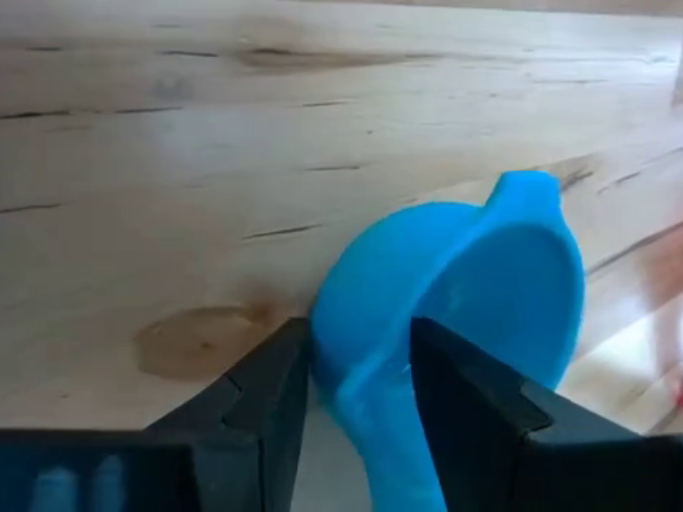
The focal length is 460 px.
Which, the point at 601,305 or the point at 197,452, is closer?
the point at 197,452

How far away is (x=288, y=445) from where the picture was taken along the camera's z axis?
7.6 centimetres

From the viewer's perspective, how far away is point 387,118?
0.363 ft

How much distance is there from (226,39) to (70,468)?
0.247 ft

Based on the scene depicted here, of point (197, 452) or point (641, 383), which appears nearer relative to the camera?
point (197, 452)

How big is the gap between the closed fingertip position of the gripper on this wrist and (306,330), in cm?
1.8

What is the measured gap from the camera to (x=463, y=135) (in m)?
0.127

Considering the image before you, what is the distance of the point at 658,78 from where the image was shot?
7.19 inches

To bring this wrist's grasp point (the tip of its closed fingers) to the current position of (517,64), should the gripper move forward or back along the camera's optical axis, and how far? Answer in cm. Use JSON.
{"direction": "forward", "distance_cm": 2.3}

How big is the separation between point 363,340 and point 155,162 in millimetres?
51

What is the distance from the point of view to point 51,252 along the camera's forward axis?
0.249 ft

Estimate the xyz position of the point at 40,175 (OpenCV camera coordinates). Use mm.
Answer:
(-49, -13, 72)

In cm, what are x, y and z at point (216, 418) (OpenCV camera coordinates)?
(-1.6, 2.1, 6.0)

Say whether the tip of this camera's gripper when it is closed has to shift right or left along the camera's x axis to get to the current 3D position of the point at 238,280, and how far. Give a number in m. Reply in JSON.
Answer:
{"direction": "left", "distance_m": 0.028}

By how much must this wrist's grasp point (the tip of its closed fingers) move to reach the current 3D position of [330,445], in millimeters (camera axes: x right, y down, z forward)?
(-9, 32, 17)

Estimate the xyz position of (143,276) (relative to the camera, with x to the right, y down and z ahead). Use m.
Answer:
(-0.038, 0.004, 0.086)

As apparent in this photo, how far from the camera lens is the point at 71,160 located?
74 millimetres

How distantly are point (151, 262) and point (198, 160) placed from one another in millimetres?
21

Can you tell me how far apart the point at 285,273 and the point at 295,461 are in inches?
1.56

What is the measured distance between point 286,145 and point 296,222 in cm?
1.7

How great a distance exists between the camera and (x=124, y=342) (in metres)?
0.087

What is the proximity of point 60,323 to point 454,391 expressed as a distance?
70 mm

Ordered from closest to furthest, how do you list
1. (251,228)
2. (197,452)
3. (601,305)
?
(197,452)
(251,228)
(601,305)

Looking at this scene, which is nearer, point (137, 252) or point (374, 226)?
point (137, 252)

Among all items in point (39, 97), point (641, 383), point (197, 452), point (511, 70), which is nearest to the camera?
point (197, 452)

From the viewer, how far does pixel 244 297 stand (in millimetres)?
100

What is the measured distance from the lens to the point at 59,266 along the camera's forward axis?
7.7 centimetres
